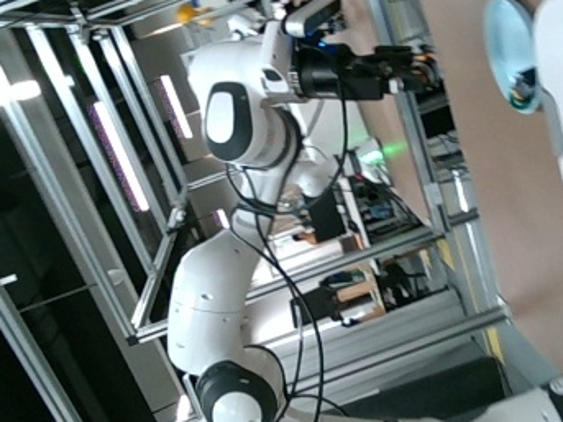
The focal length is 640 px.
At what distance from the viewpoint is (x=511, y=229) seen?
53.46 inches

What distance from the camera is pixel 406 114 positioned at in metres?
2.160

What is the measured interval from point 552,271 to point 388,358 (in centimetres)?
66.3

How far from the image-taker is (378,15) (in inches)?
81.35

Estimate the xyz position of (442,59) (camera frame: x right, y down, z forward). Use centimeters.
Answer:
(36.9, -34.4, 144.0)

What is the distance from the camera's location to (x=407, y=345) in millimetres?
1784

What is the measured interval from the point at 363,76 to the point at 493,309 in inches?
45.04

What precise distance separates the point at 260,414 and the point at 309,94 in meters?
0.431

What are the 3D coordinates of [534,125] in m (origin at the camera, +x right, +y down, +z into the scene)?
(0.424, -0.143, 1.037)

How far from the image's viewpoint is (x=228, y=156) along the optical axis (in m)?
0.785

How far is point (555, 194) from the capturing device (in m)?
1.045

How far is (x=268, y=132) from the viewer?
2.622 feet

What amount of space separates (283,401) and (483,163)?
0.761m

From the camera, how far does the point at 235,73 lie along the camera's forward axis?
31.36 inches

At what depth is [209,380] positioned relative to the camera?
2.839 feet

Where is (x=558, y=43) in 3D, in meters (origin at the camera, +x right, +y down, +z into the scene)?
(0.232, -0.140, 0.519)

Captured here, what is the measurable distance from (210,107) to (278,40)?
0.114 m
